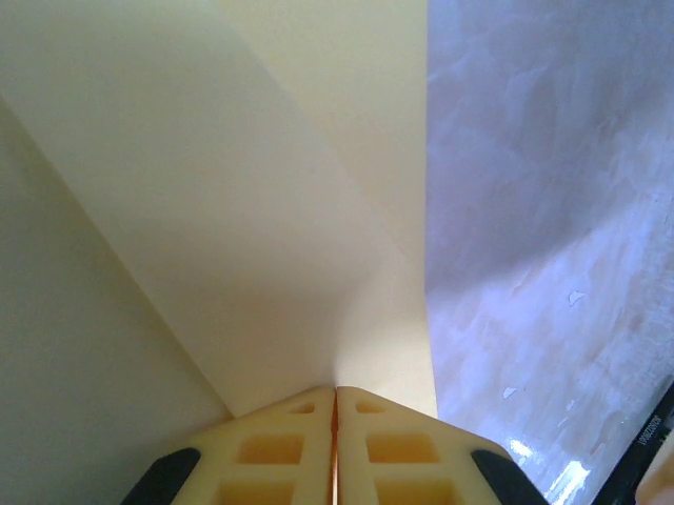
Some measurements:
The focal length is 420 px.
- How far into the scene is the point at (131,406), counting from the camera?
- Close to 65 millimetres.
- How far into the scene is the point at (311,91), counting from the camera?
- Close to 70 millimetres.
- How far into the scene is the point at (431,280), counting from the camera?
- Close to 106 millimetres.
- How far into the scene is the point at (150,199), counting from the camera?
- Close to 59 millimetres.
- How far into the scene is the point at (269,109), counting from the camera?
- Close to 67 millimetres.
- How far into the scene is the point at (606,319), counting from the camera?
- Close to 210 millimetres.
